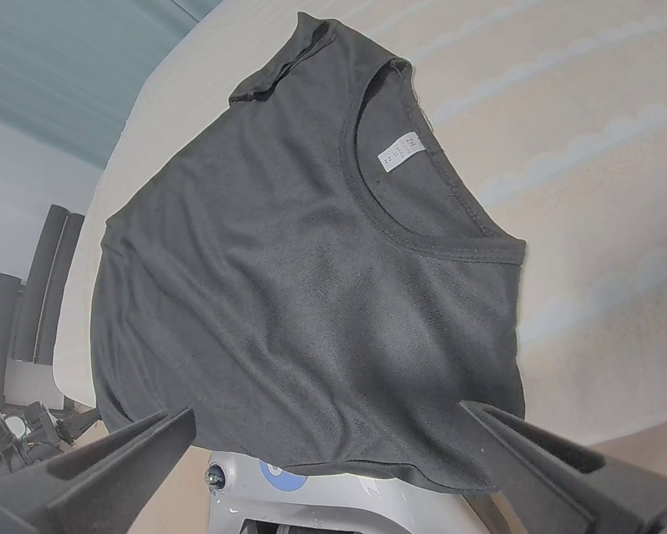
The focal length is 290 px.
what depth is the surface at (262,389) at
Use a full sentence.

The surface at (262,389) is at a depth of 0.194 metres.

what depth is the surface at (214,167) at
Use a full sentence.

The surface at (214,167) is at a depth of 0.322 metres.

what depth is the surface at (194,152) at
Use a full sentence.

The surface at (194,152) is at a depth of 0.375 metres.

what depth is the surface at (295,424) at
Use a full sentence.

The surface at (295,424) is at a depth of 0.172 metres.

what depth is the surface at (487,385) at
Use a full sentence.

The surface at (487,385) is at a depth of 0.123 metres.

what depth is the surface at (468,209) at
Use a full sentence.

The surface at (468,209) is at a depth of 0.154 metres.

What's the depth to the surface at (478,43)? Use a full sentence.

The camera is separated from the surface at (478,43) by 0.183 metres.

